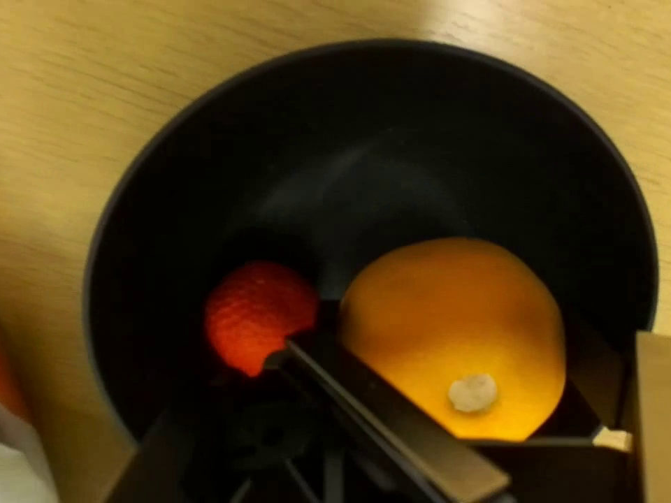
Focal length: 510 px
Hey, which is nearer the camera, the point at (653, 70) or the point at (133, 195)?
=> The point at (133, 195)
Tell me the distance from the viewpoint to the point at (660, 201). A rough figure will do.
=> ~0.21 meters
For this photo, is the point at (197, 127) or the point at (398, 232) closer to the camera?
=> The point at (197, 127)
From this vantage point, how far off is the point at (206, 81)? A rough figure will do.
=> ~0.18 meters
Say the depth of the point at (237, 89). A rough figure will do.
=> ~0.13 meters
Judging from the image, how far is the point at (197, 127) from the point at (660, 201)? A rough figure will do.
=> ~0.18 meters
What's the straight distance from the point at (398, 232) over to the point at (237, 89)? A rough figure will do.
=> ~0.10 meters
